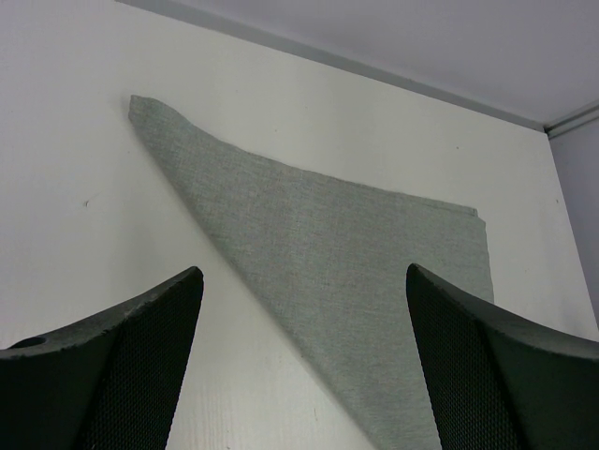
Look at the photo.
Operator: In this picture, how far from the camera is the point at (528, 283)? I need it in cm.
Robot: Looks like 56.2 cm.
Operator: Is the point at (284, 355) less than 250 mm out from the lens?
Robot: no
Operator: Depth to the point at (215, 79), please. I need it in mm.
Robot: It's 382 mm away.
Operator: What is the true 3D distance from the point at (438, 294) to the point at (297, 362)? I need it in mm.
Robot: Somewhere around 263 mm.
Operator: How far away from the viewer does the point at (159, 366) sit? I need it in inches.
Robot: It's 4.2 in away.
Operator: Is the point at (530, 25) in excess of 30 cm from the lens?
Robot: yes
